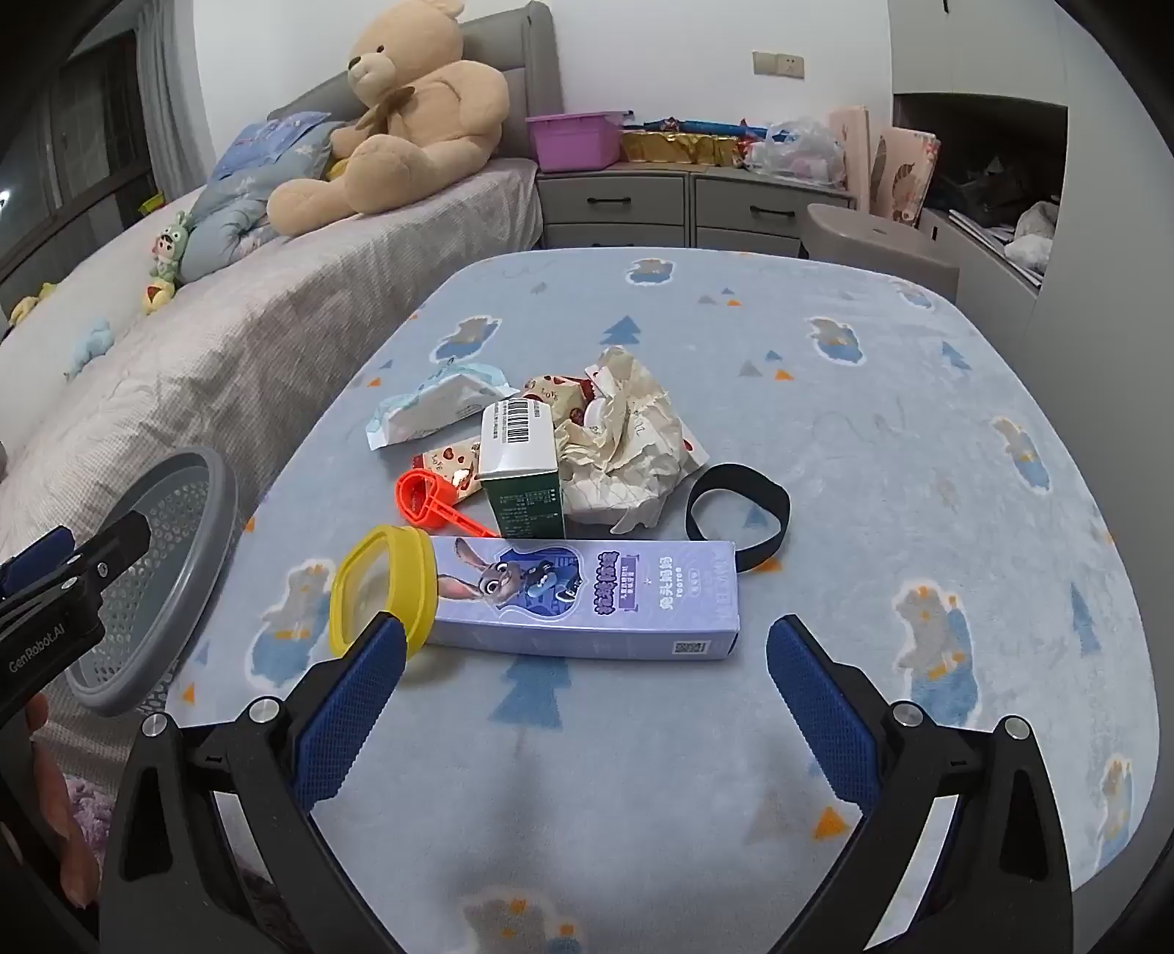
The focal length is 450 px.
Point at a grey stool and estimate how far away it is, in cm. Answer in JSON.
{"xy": [833, 233], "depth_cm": 55.8}
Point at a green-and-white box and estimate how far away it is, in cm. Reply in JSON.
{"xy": [519, 461], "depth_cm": 16.5}
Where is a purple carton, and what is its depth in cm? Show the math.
Position in the image: (544, 597)
Opposite edges: (583, 656), (585, 540)
Span in the image = sqrt((585 - 583)**2 + (656 - 540)**2) = 116 px
Actual span ~ 5.0 cm
Distance = focal length * actual span / span in the image = 450 * 5.0 / 116 = 19.4 cm
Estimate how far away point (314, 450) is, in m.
0.316
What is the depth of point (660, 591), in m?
0.177
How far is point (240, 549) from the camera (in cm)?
25.2
